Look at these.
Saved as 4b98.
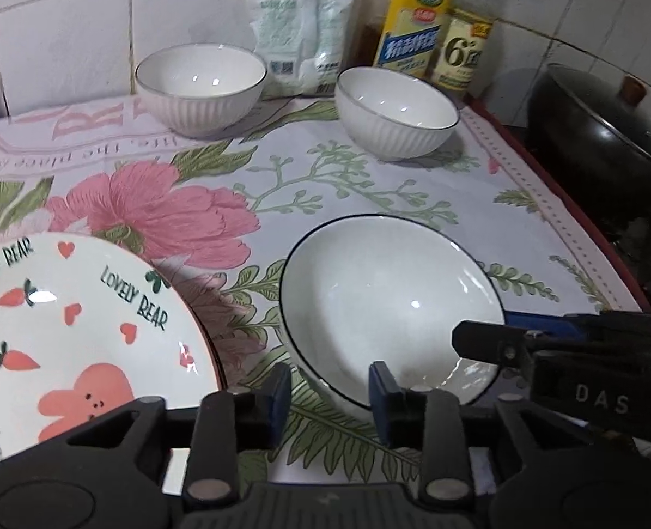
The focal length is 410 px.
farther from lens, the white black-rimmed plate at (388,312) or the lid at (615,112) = lid
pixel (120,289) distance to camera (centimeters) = 19.3
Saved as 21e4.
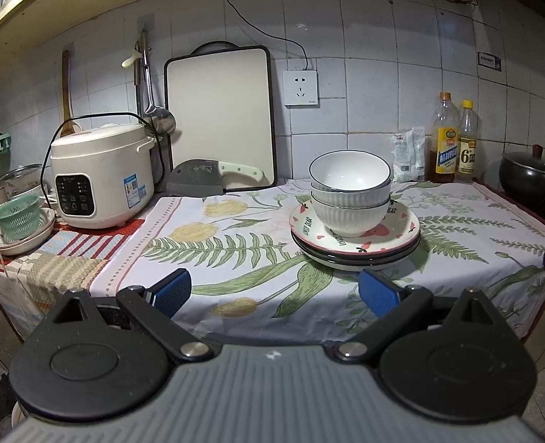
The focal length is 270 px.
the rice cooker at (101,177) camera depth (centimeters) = 45.6
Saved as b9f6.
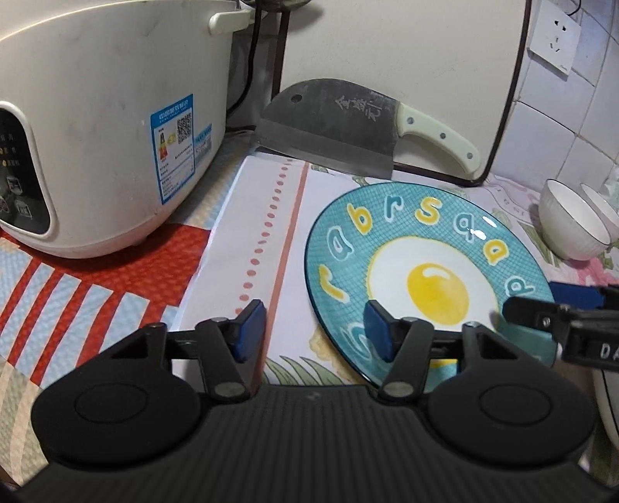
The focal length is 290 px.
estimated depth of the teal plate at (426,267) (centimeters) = 21.2
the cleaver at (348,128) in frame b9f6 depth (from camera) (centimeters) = 28.5
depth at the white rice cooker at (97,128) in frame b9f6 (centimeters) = 10.9
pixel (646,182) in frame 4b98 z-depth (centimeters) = 37.5
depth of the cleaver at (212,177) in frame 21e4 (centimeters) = 64.9
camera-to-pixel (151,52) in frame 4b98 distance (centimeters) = 35.6
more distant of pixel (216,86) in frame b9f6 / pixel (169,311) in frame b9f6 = pixel (216,86) in frame b9f6
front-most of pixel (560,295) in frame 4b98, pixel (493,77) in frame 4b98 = pixel (560,295) in frame 4b98
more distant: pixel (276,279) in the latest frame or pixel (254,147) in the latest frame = pixel (254,147) in the latest frame
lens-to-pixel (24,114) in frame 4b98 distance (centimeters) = 32.3
